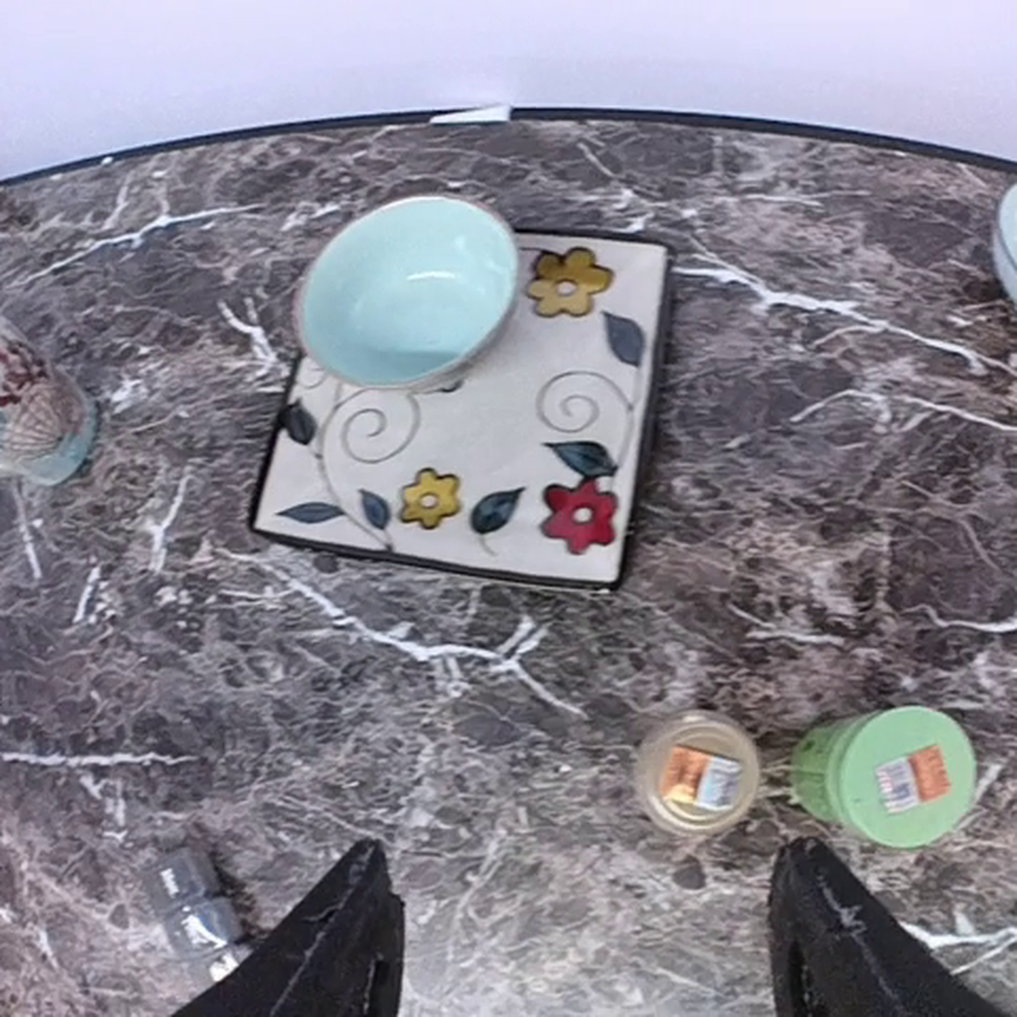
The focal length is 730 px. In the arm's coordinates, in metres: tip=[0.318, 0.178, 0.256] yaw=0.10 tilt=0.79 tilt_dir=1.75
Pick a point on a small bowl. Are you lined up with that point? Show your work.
Small bowl: at (407, 295)
Going straight down, the gripper lands at: (631, 796)
Error right in the picture ≈ -0.115 m
Error up in the picture ≈ 0.257 m
Picture right, in the arm's axes = (cos(yaw), sin(yaw)) = (cos(0.10), sin(0.10)) = (0.995, 0.100)
Picture up, in the arm's axes = (-sin(yaw), cos(yaw)) = (-0.100, 0.995)
Move = error right × picture right + error up × picture up = -0.115 × (0.995, 0.100) + 0.257 × (-0.100, 0.995) = (-0.140, 0.244) m
Goal = tip + move = (0.318, 0.178) + (-0.140, 0.244) = (0.178, 0.422) m
Length of the move = √((-0.140)² + 0.244²) = 0.281 m
Lined up (within 0.02 m)? 0.281 ≥ 0.02, so no
